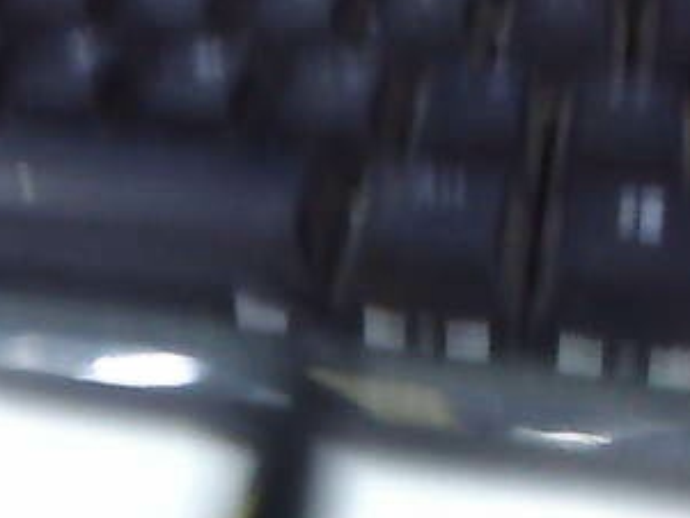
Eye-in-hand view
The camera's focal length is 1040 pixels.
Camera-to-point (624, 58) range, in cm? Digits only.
13.8
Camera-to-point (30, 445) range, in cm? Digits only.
14.9
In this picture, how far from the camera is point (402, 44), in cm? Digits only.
14.2
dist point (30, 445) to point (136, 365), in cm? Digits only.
2.7
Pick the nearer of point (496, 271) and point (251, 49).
point (496, 271)
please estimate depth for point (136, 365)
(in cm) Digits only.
13.3
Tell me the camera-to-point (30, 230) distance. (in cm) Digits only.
13.3
